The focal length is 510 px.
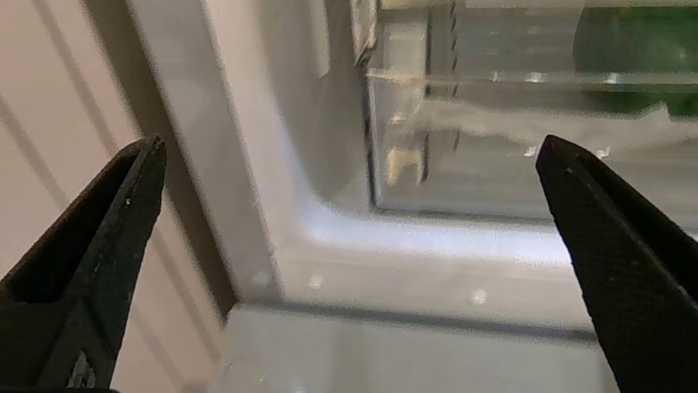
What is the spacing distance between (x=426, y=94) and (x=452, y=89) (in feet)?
0.044

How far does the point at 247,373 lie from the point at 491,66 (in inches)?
7.90

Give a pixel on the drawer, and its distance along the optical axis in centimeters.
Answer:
[516, 141], 28.4 centimeters

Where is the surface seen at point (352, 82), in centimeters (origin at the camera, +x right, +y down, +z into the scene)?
(0.1, -5.6, 24.9)

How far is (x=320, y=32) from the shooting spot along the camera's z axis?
21.7cm

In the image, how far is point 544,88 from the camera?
0.862 feet

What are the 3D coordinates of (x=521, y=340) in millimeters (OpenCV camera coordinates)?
(87, 72, 268)

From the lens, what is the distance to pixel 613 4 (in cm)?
23.3

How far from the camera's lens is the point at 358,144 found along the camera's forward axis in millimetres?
276

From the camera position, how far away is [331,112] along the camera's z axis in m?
0.249

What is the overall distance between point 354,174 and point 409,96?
56 mm

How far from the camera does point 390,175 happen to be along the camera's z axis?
0.933 ft

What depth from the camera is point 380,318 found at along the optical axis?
0.285 metres

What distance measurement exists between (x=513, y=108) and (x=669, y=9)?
0.262 ft

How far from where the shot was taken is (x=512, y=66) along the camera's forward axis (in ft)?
0.827
